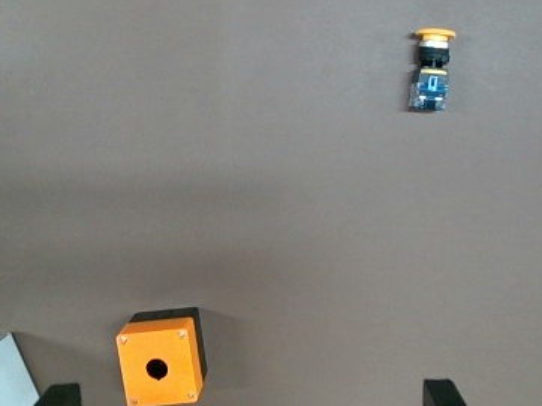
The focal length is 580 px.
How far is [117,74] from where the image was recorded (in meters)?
0.595

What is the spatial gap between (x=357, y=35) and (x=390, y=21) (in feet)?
0.116

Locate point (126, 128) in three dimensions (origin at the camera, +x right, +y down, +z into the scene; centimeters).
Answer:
(-15.0, -7.8, 60.4)

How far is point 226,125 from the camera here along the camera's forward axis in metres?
0.597

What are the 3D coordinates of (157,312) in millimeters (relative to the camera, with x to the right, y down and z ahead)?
(-122, 118, 637)

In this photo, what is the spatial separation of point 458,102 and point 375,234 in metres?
0.160

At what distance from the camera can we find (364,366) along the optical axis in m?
0.635

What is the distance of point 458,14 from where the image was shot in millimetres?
563

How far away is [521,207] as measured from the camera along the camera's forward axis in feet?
1.946

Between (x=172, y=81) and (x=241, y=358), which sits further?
(x=241, y=358)

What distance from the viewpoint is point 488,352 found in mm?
624

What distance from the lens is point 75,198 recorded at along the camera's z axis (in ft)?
2.038

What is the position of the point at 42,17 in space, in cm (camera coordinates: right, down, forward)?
(-23.3, -19.0, 58.9)

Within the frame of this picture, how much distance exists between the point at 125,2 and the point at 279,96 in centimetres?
18.2

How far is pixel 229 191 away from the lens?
609 mm

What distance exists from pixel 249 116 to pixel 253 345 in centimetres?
24.8

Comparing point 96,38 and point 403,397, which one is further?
point 403,397

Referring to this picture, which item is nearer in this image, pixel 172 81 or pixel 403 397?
pixel 172 81

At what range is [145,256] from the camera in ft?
2.059

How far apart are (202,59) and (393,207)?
0.814 ft

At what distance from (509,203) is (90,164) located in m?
0.440
